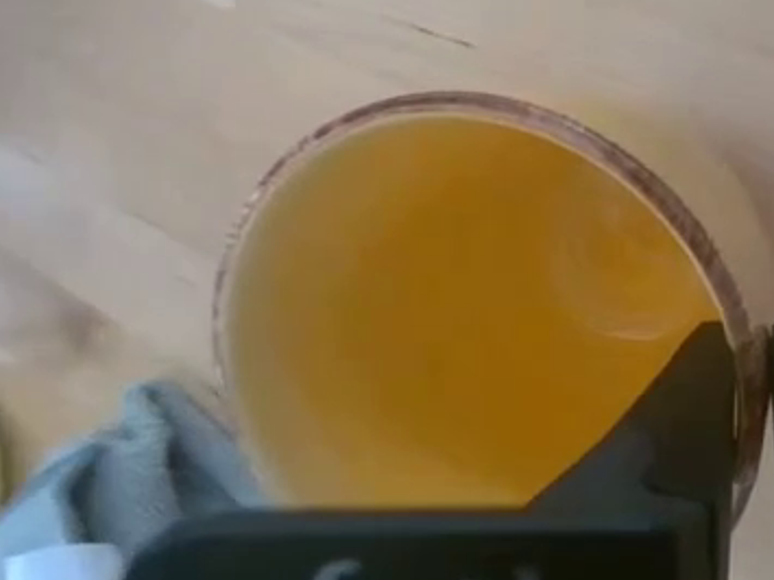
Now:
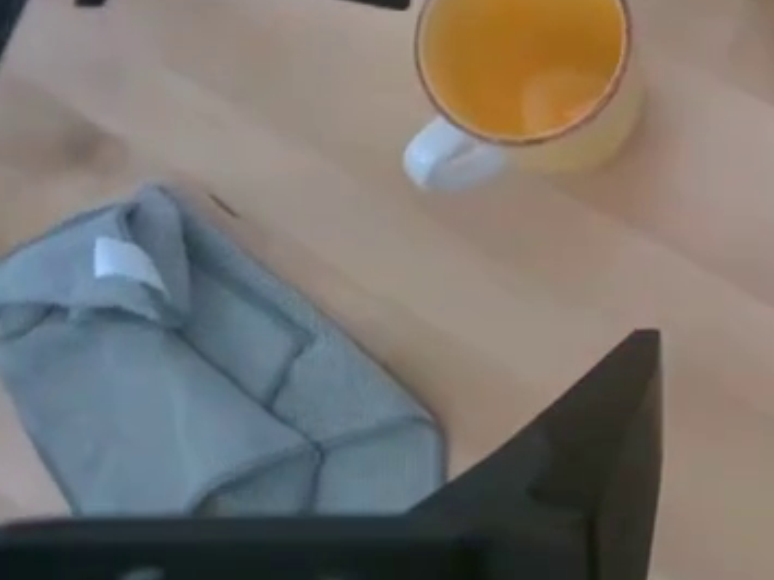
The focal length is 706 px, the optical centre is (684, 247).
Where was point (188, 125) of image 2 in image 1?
[165, 293]
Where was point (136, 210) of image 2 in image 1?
[98, 460]
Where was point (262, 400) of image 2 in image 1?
out of view
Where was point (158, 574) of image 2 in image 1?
on the gripper
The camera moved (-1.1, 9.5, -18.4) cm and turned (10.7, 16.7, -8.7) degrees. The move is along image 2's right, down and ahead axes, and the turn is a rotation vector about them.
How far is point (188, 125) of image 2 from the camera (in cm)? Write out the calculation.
In image 1: (165, 293)
Lens distortion: small
Without the rotation = (165, 293) rotated by (-10.7, -16.7, 8.7) degrees = (-287, 339)
Shift in x = -287 - 188 = -475 px
Pixels from centre = -287 - 684 = -971 px
Depth = (focal length * move right - pixels from centre * move ahead) / shift = (706 * (-1.1) - (-971) * (-18.4)) / (-475) = (-776.6 - 17866.4) / (-475) = -18643 / (-475) = 39.2 cm
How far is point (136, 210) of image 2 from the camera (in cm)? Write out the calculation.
In image 1: (98, 460)
Lens distortion: too large to triangulate
Estimated depth ~ 34.8 cm
